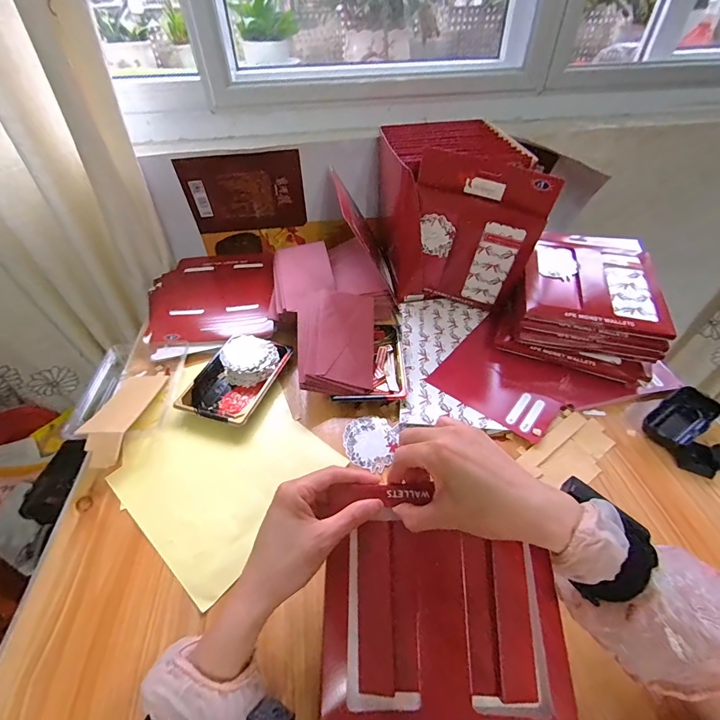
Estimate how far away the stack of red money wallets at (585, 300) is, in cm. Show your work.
Edges: (496, 334), (676, 334)
Actual size ≈ 28.6 cm
Apparent size = 676 - 496 = 180 px
Focal length ≈ 370 px
Depth = focal length * actual size / apparent size = 370 * 28.6 / 180 = 58.8 cm
